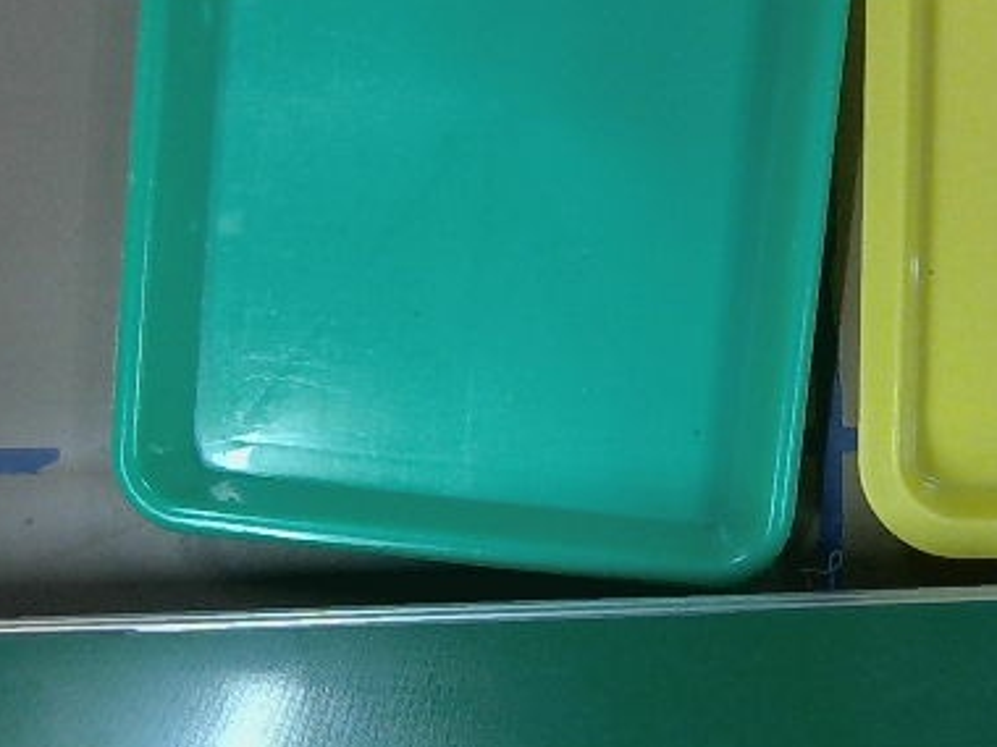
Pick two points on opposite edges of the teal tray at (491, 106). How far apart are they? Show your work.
Actual span ≈ 24.9 cm
Edge pixels: (133, 165), (821, 215)
Span in the image = √((821 - 133)² + (215 - 165)²) = 690 px
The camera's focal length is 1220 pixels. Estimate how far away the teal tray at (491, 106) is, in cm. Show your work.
Distance = focal length · actual span / span in the image = 1220 · 24.9 / 690 = 44.0 cm
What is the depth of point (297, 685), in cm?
41.0
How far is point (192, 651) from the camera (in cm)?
41.0
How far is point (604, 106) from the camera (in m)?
0.455
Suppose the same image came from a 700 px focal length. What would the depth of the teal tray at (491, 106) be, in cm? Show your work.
Distance = focal length · actual span / span in the image = 700 · 24.9 / 690 = 25.3 cm
